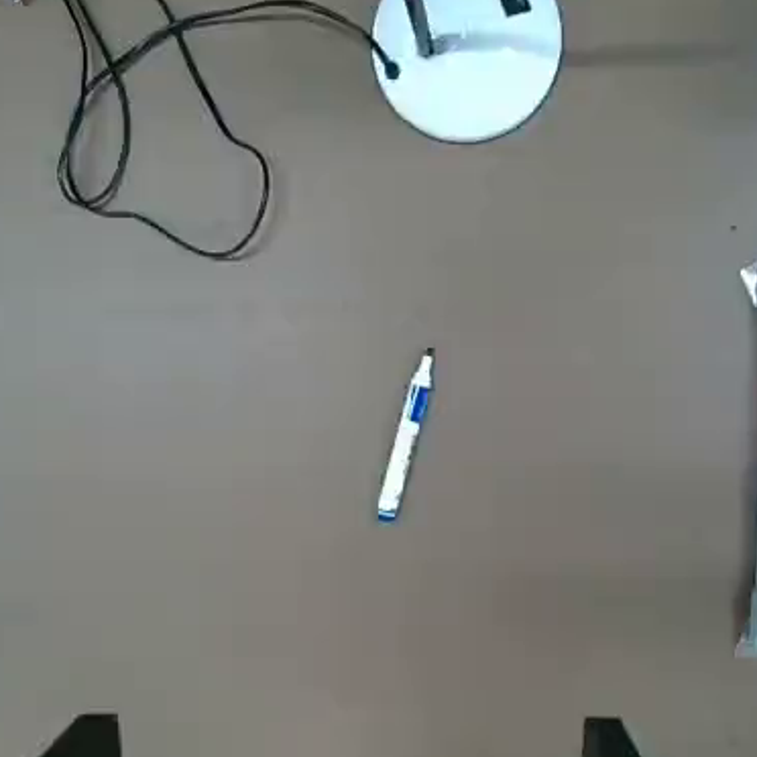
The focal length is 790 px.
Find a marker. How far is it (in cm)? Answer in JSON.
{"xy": [405, 436], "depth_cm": 60.5}
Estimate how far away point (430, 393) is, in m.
0.610
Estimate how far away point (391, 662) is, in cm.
63.1
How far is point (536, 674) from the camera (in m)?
0.628
